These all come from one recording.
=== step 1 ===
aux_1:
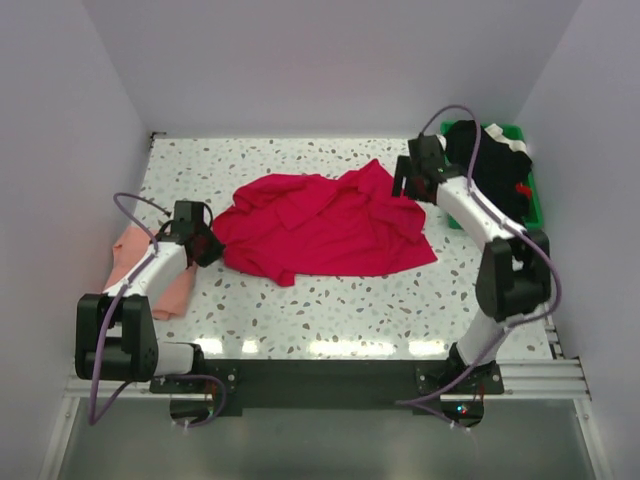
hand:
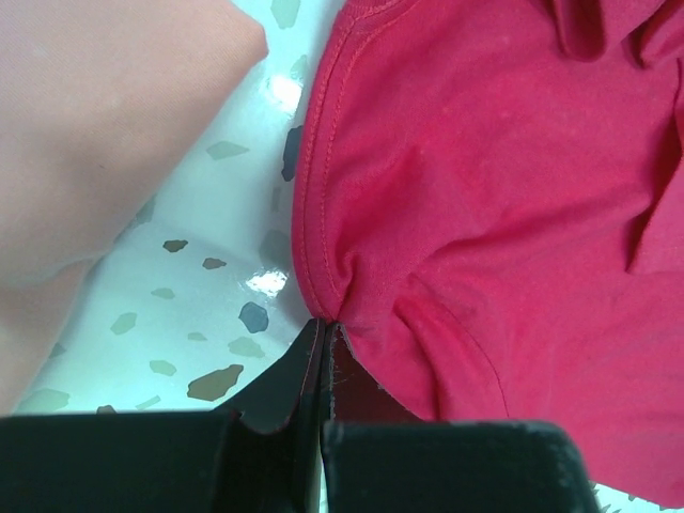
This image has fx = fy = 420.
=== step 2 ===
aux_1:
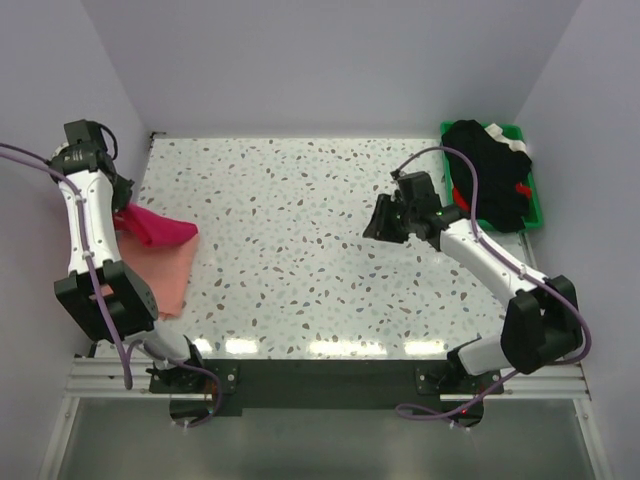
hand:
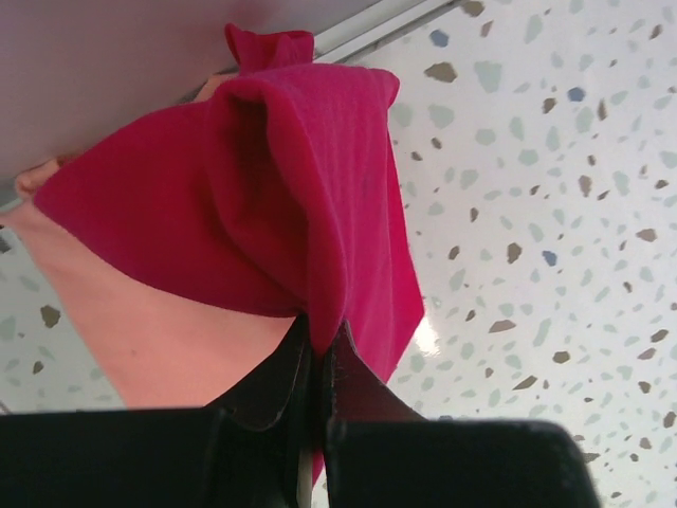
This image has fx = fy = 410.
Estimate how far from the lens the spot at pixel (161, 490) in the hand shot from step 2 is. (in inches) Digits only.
1.2

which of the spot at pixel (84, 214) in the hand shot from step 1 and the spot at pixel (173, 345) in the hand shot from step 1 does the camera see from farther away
spot at pixel (173, 345) in the hand shot from step 1

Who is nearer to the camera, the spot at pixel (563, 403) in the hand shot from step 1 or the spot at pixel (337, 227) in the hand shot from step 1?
spot at pixel (337, 227) in the hand shot from step 1

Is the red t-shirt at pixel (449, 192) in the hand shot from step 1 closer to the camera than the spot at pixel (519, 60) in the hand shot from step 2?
Yes

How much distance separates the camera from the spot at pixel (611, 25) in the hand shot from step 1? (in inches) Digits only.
6.6

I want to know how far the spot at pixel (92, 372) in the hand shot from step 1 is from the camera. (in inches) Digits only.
6.7

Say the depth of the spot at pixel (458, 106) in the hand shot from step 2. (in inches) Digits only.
13.3

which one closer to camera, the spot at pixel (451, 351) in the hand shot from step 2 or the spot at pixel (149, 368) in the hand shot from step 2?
spot at pixel (149, 368) in the hand shot from step 2

